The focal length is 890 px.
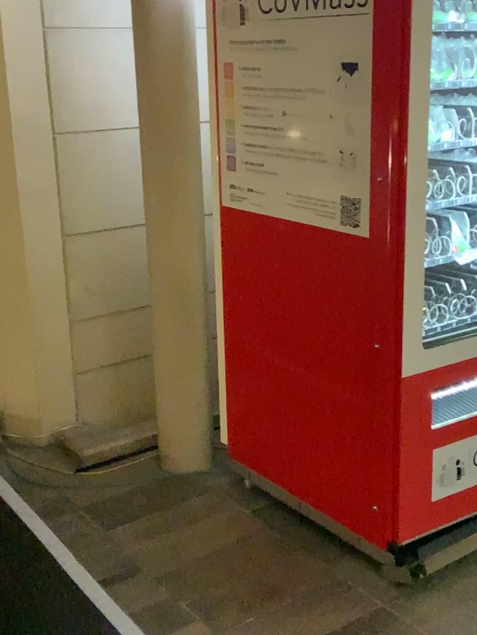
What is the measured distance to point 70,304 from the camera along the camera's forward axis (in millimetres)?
3662

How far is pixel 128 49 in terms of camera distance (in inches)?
135

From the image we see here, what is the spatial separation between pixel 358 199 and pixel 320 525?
1133mm

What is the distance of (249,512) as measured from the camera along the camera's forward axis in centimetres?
315

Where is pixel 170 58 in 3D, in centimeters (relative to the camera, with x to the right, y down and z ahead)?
(-23, -87, 293)

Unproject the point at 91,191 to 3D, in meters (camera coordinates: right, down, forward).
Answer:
(-0.59, -0.51, 3.57)

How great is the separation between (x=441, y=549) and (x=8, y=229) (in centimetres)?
199

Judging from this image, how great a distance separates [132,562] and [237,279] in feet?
3.23

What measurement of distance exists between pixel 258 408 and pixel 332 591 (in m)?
0.70

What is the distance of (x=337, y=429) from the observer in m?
2.77

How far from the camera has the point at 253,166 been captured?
2.85 meters

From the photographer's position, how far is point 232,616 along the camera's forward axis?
256 centimetres

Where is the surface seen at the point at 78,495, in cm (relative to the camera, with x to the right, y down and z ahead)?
(-58, 65, 327)

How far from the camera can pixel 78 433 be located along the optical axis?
147 inches

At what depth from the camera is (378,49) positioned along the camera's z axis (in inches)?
88.7

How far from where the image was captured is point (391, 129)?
229 centimetres
